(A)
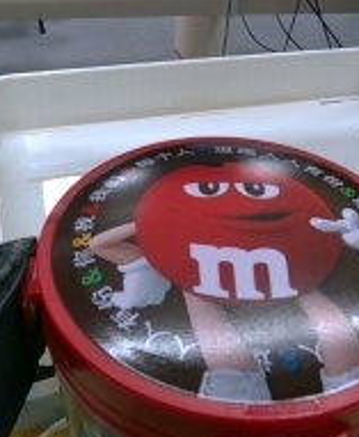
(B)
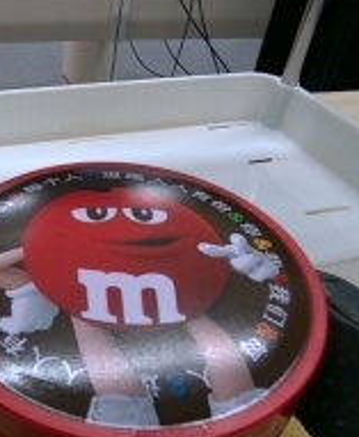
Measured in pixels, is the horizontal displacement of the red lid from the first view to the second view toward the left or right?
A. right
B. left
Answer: B. left
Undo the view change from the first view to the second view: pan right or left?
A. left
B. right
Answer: A. left
